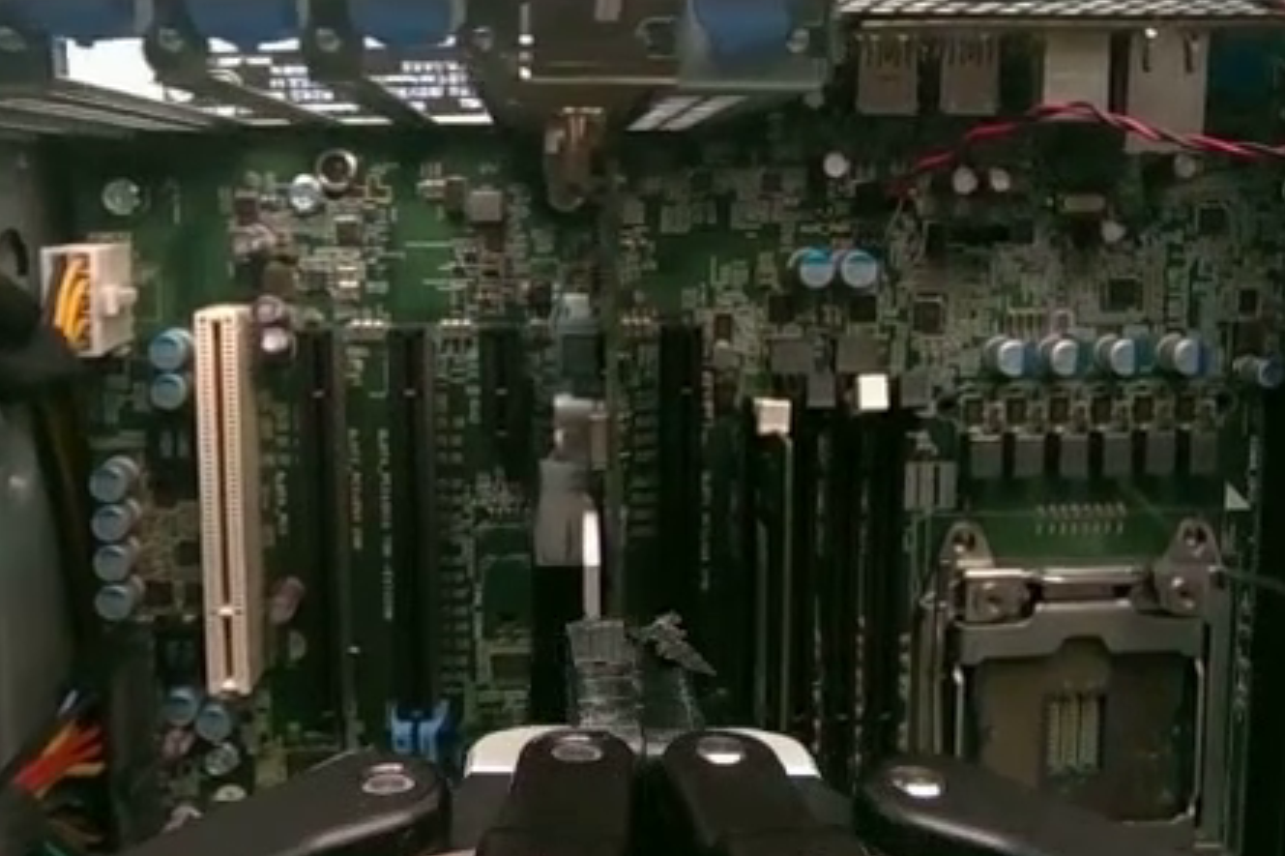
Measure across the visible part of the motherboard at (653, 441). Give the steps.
True size: about 27.2 cm
Endpoints: (91, 441), (1254, 441)
Size in the image = 1254 - 91 = 1163 px
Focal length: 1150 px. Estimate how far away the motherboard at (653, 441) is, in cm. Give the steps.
Depth = focal length * true size / size in the image = 1150 * 27.2 / 1163 = 26.9 cm
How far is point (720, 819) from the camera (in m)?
0.095
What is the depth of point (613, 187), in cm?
25.7
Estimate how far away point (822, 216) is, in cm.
26.1
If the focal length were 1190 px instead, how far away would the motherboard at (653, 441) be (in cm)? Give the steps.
Depth = focal length * true size / size in the image = 1190 * 27.2 / 1163 = 27.8 cm
